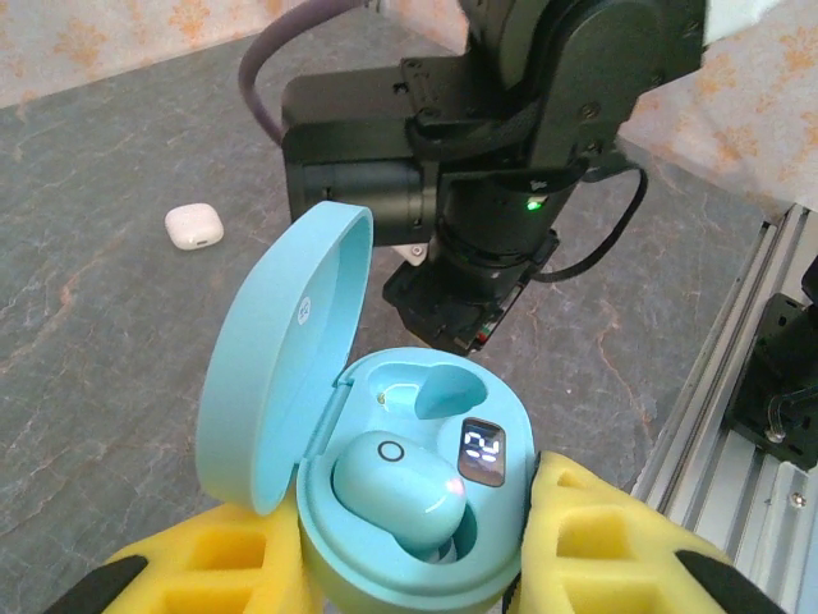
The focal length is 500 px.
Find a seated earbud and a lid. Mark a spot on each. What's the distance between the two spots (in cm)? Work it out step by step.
Seated earbud: pixel (396, 485), depth ~ 7.2 cm
Lid: pixel (276, 335), depth ~ 5.9 cm
Difference across the image ~ 2.6 cm
Depth difference = 7.2 - 5.9 = 1.3 cm
Straight-line distance = sqrt(difference across the image**2 + depth difference**2) = sqrt(2.6**2 + 1.3**2) = 2.9 cm
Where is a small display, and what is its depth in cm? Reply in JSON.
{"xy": [481, 459], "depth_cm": 8.7}
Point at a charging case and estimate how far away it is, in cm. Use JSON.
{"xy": [283, 409], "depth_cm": 8.2}
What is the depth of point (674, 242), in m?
0.562
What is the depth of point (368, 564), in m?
0.068
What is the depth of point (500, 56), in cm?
15.5
